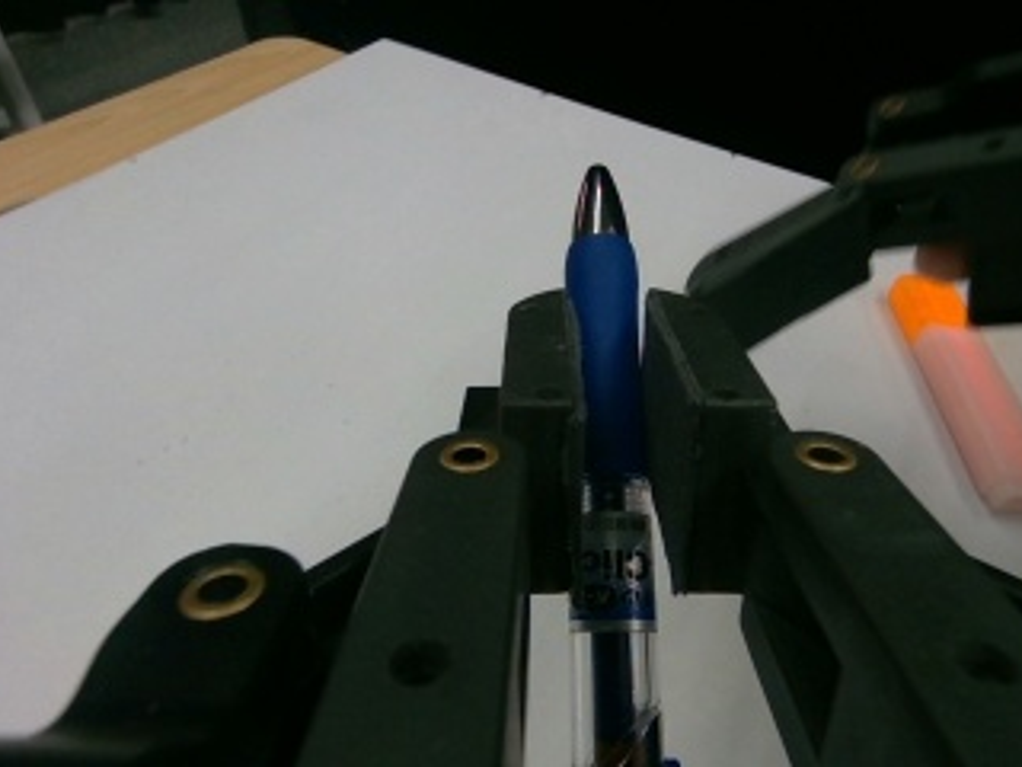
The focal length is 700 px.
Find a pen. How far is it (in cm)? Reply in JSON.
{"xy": [611, 612], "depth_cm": 8.2}
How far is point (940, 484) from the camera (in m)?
0.244
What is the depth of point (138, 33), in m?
1.902
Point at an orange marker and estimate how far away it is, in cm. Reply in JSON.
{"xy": [1007, 458], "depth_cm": 23.7}
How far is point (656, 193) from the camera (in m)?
0.359
